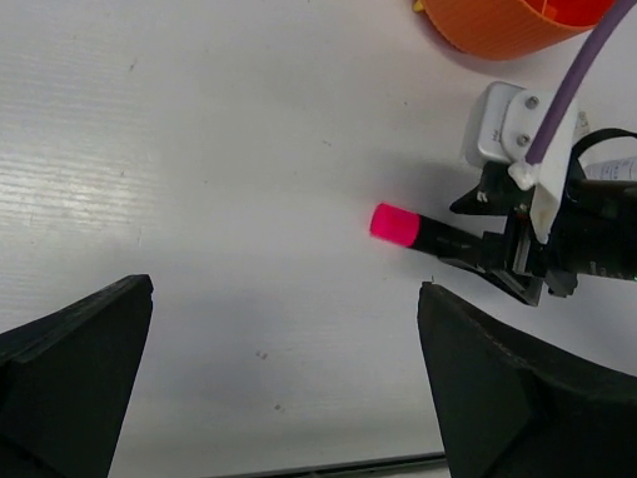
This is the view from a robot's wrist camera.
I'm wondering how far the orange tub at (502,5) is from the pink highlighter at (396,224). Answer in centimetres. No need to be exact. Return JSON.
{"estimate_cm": 16}

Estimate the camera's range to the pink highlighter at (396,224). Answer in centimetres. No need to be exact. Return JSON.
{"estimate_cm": 37}

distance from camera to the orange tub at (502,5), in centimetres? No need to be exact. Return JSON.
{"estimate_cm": 33}

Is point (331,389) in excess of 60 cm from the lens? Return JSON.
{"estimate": false}

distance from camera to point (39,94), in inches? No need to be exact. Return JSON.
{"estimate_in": 11}

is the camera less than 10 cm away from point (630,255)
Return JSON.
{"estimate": false}

